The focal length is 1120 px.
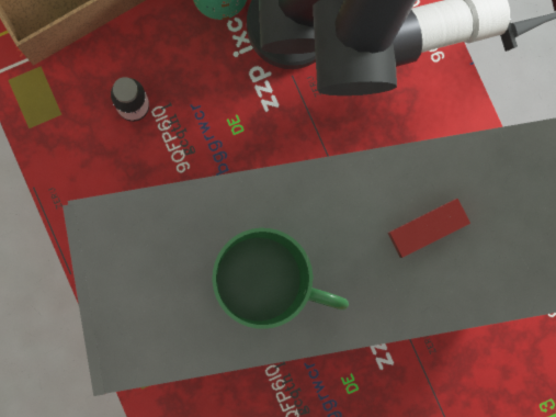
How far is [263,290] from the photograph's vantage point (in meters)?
0.989

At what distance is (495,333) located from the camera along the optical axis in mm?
1509

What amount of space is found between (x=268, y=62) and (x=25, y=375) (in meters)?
1.066

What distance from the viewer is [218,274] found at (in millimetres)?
988

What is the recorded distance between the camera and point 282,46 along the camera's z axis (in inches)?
55.86

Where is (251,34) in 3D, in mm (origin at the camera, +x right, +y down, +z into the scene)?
(-35, -232, 1488)

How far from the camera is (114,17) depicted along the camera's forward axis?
1508 millimetres

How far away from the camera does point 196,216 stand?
995 mm

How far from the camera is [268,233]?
90.5 centimetres

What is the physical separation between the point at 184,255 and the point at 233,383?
0.532 metres

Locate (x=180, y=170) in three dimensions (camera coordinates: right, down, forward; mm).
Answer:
(-132, -51, 1504)

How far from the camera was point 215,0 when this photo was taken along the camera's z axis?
1416 millimetres

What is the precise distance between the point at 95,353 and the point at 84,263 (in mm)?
80

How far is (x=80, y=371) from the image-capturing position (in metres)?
2.286

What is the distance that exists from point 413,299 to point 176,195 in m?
0.232

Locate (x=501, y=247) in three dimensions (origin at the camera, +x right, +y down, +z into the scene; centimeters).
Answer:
(20.1, 3.5, 100.6)
